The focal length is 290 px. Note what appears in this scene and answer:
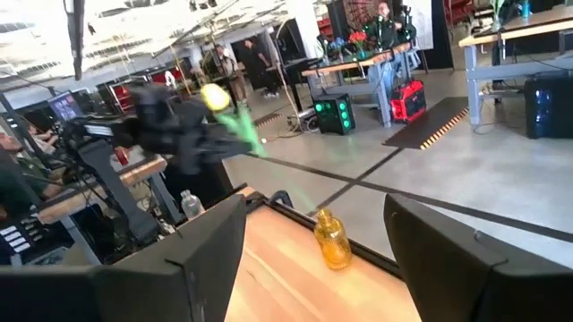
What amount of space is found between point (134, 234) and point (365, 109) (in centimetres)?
379.0

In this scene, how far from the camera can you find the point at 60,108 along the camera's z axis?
9.873 feet

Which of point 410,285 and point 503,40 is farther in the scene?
point 503,40

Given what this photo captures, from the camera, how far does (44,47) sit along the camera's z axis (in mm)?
4158

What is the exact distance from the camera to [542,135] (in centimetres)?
237.5

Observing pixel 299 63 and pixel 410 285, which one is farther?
pixel 299 63

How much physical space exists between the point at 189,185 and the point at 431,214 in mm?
3089

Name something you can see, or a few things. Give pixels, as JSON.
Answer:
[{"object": "bud", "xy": [215, 97]}]

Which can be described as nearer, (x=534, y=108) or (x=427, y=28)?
(x=534, y=108)

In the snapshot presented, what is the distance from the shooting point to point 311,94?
4214mm

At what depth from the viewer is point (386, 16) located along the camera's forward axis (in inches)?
135.06

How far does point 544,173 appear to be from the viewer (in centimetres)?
198.0

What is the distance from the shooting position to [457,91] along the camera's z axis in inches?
154.33

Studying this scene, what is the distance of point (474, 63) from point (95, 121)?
10.119 ft

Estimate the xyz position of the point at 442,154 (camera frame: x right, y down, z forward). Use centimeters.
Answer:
(143.0, -5.0, 262.9)

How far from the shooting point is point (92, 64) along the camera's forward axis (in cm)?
472.6

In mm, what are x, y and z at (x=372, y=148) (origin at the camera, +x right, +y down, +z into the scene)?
(959, -120, 3186)

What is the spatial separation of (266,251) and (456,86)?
439.2cm
